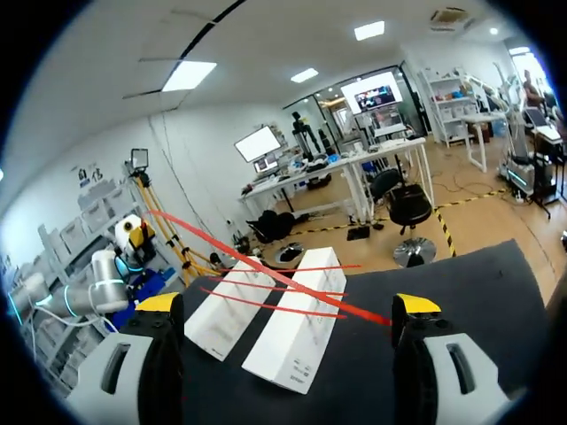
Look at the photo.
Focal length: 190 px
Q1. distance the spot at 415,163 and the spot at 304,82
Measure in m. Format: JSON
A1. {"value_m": 3.47}

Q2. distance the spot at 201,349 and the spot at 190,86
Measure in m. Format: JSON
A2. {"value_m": 3.04}

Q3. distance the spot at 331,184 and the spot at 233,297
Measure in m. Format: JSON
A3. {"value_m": 3.61}

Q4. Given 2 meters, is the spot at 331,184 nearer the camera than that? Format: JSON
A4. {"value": false}

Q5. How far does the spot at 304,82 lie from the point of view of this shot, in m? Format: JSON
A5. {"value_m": 4.05}

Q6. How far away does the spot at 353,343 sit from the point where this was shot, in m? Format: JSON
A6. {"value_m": 0.26}

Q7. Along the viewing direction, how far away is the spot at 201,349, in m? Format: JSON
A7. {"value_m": 0.38}

